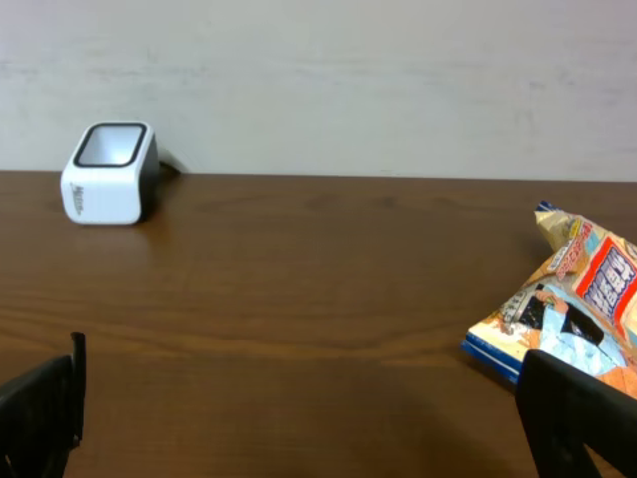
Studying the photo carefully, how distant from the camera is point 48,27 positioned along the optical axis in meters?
0.495

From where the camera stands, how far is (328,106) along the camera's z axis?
20.87 inches

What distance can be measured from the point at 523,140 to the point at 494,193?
2.81 inches

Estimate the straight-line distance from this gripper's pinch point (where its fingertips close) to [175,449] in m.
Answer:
0.204

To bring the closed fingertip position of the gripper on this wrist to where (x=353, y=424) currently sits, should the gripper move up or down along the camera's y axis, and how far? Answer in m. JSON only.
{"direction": "down", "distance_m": 0.084}

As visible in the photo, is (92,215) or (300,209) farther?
(300,209)

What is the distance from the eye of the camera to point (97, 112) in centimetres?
54.4

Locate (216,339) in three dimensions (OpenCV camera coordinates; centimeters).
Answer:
(-8.0, 7.9, 33.6)

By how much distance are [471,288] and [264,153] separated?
0.310 m

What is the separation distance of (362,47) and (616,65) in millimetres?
281

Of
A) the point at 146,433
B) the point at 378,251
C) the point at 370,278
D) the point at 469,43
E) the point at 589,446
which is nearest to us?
the point at 589,446

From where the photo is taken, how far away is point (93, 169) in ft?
1.457

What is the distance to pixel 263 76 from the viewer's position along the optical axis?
51.5cm

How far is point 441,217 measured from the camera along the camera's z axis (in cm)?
50.5

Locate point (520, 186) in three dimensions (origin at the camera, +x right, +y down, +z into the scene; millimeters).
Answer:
(259, -67, 567)

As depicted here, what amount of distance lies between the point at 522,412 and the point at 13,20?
64.7 cm

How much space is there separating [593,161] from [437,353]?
1.249ft

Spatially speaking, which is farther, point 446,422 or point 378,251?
point 378,251

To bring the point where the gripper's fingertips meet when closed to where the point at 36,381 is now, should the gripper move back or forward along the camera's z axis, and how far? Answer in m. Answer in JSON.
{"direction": "back", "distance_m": 0.017}

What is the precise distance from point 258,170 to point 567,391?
52.6 cm

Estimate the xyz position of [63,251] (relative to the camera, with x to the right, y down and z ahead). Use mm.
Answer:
(-267, 13, 432)

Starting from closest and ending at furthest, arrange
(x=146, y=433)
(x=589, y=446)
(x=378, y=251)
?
(x=589, y=446) < (x=146, y=433) < (x=378, y=251)

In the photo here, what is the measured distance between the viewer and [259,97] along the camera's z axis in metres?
0.528

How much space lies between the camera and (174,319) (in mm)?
353

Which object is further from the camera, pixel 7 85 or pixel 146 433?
pixel 7 85

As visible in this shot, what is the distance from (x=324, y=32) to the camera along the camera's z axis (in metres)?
0.488

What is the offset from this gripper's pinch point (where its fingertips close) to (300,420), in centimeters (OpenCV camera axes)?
(-0.6, 8.2, 18.3)
